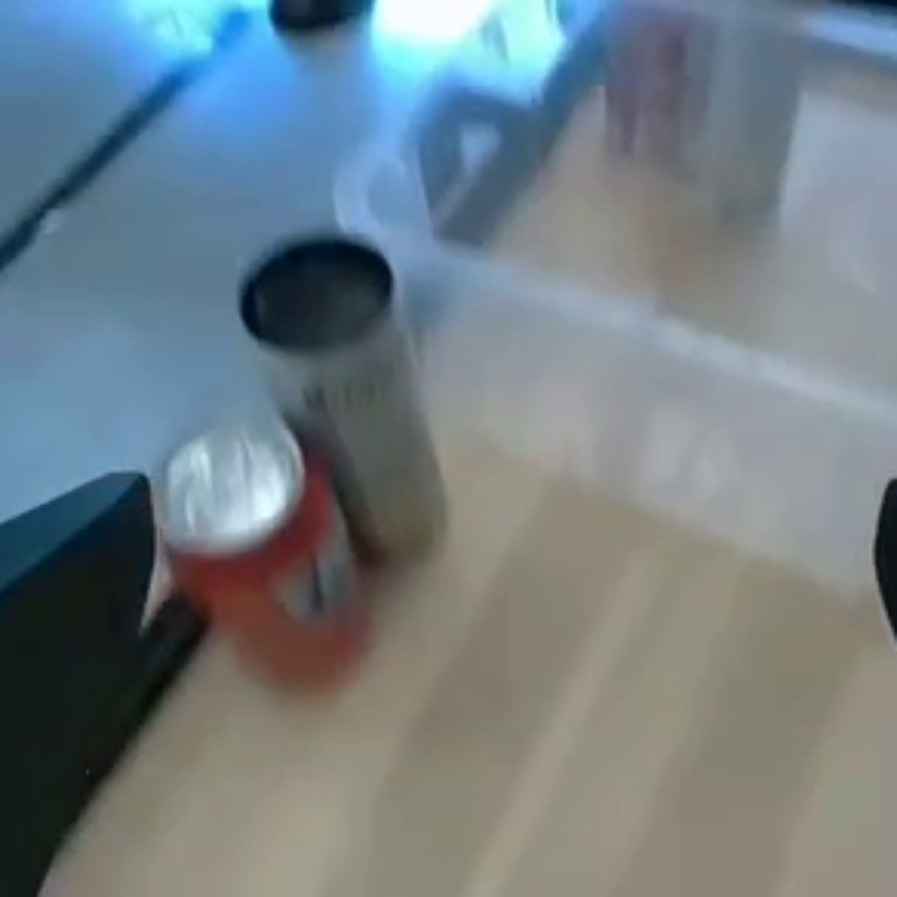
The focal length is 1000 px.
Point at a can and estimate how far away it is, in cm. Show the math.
Pixel: (317, 293)
Opposite edges: (291, 423), (416, 373)
Size in the image = sqrt((416 - 291)**2 + (423 - 373)**2) = 135 px
Physical size ~ 4.8 cm
Depth = focal length * physical size / size in the image = 1000 * 4.8 / 135 = 35.6 cm
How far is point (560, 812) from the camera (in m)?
0.370
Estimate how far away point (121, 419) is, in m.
1.634
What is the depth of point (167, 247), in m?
1.870
